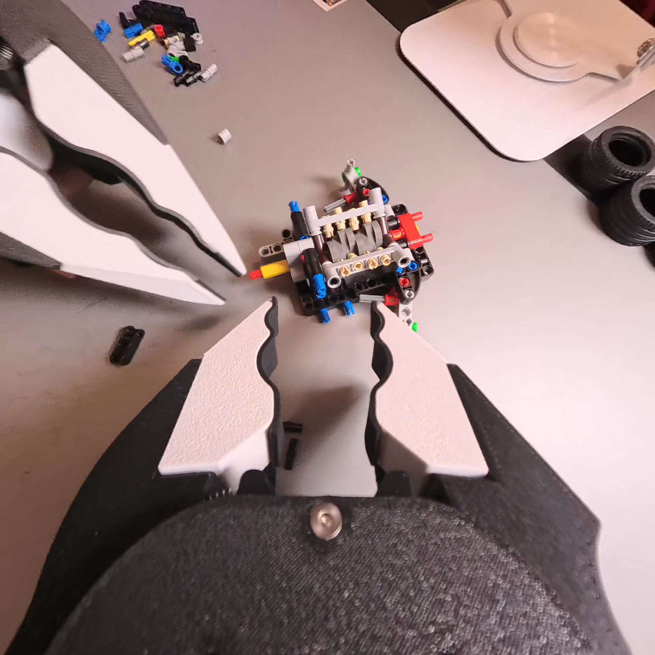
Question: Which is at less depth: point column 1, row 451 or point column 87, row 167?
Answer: point column 87, row 167

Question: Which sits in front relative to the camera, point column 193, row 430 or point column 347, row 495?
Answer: point column 193, row 430

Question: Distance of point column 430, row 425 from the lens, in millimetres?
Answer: 71 millimetres

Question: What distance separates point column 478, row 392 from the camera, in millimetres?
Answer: 81 millimetres

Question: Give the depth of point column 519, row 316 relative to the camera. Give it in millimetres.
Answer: 183 millimetres

